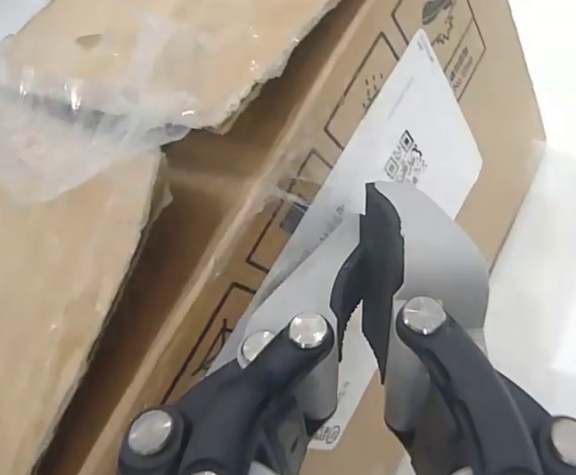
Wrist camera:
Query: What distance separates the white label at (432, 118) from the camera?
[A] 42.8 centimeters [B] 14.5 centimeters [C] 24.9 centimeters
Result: B
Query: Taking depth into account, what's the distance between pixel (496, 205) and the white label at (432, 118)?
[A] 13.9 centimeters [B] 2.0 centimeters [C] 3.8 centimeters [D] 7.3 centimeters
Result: D
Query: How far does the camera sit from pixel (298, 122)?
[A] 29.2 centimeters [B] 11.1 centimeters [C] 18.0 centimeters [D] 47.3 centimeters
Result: B
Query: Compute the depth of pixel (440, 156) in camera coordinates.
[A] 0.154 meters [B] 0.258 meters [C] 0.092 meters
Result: A
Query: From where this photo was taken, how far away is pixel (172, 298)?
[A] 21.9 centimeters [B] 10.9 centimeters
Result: B
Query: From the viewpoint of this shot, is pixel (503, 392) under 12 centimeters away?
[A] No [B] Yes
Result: B
